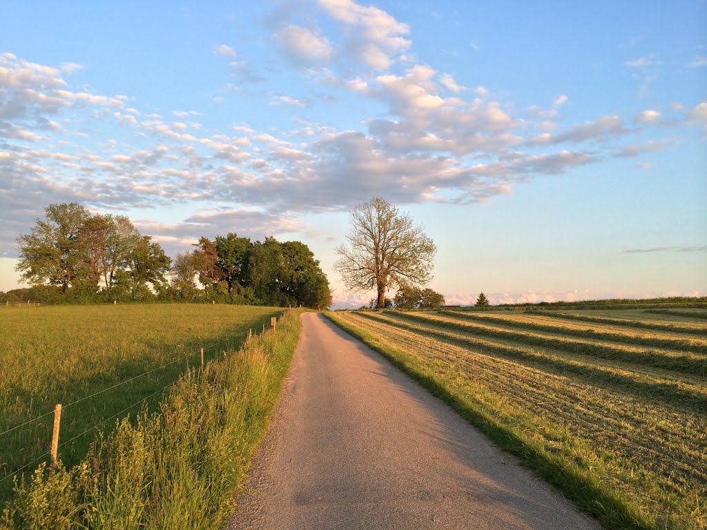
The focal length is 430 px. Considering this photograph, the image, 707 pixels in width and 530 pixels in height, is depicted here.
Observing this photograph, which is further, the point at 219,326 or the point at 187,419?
the point at 219,326

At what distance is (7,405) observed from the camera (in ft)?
30.7

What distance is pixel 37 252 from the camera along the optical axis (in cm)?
6481

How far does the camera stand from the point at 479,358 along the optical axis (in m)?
16.4

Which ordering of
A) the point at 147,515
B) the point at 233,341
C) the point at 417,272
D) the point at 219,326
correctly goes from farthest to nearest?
the point at 417,272, the point at 219,326, the point at 233,341, the point at 147,515

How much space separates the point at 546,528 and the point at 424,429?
11.1 feet

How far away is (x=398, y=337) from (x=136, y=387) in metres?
15.5

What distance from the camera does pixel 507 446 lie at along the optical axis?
671cm

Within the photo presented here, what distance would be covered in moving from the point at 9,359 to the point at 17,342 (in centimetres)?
687

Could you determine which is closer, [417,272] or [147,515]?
[147,515]

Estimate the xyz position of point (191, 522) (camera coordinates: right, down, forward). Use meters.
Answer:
(-1.65, 2.63, 4.38)

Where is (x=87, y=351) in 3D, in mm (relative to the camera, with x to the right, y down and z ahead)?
(-10733, 3494, 17266)

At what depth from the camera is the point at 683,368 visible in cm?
1377

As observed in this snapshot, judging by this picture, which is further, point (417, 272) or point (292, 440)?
point (417, 272)

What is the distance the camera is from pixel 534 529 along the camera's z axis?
439 centimetres

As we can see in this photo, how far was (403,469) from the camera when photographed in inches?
231

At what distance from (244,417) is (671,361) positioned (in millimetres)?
14295

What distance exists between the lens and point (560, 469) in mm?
5660

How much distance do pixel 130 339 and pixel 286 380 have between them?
1350cm

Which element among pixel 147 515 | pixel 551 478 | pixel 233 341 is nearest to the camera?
pixel 147 515

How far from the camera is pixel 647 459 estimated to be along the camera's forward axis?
6.30m

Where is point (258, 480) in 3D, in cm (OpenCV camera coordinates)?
(-125, 284, 563)

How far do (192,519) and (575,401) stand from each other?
861 centimetres
